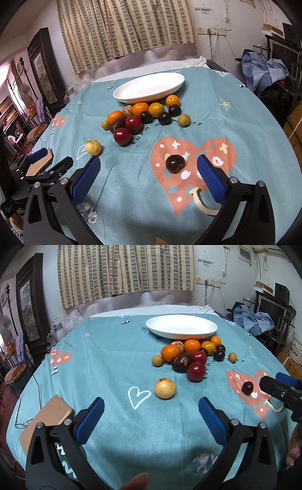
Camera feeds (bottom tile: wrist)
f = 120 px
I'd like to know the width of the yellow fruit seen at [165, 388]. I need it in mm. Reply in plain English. The true width of the yellow fruit seen at [165, 388] is 36 millimetres.
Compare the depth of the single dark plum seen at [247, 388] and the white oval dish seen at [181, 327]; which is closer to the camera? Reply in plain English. When the single dark plum seen at [247, 388] and the white oval dish seen at [181, 327] are compared by distance to the camera, the closer is the single dark plum.
